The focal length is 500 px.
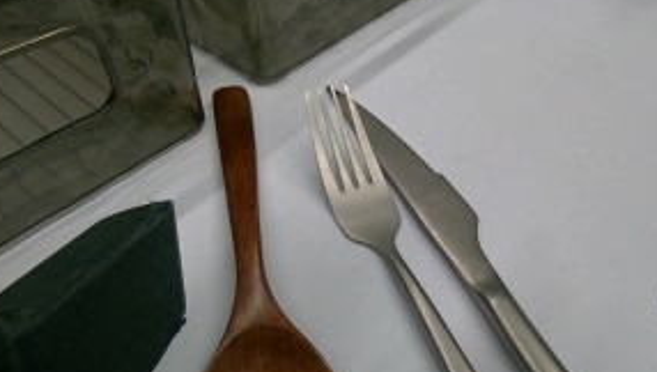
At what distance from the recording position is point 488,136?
0.217 m

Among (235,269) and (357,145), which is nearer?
(235,269)

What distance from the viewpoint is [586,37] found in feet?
0.879

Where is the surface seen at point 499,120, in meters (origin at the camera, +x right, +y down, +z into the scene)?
(0.079, -0.030, 0.223)

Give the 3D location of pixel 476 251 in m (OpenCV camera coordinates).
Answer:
(0.053, 0.023, 0.174)

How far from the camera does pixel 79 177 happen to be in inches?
7.31

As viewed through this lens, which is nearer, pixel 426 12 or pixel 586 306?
pixel 586 306

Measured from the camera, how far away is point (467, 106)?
0.754 ft

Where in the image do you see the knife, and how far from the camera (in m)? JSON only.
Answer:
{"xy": [442, 212], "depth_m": 0.187}

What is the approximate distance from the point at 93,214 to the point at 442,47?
0.183m

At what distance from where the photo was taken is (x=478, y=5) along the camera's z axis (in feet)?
0.947

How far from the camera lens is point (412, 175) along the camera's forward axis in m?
0.200

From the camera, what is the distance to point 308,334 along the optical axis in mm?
159

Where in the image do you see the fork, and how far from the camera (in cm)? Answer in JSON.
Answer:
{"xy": [359, 196], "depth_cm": 19.4}

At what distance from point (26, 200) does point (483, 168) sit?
0.168 meters

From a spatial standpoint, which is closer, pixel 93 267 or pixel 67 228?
pixel 93 267

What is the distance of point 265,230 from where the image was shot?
0.186m

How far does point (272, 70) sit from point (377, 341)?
13.5 centimetres

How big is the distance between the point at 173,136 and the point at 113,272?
0.477 ft
